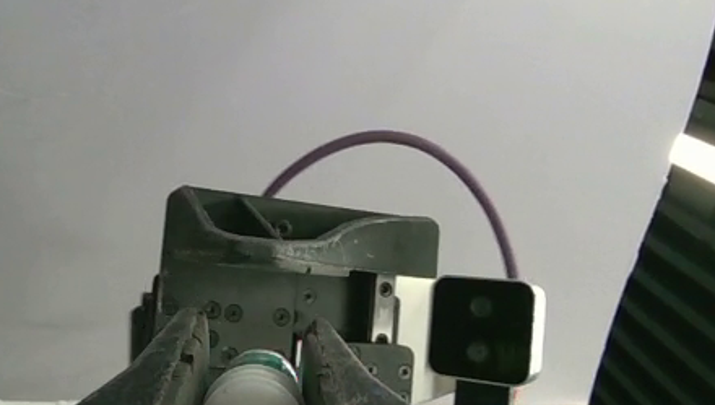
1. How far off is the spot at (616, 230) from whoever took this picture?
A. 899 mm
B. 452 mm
A.
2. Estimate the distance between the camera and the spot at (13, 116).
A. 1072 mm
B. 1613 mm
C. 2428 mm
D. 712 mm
D.
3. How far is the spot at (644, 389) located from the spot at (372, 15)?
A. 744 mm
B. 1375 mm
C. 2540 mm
C.
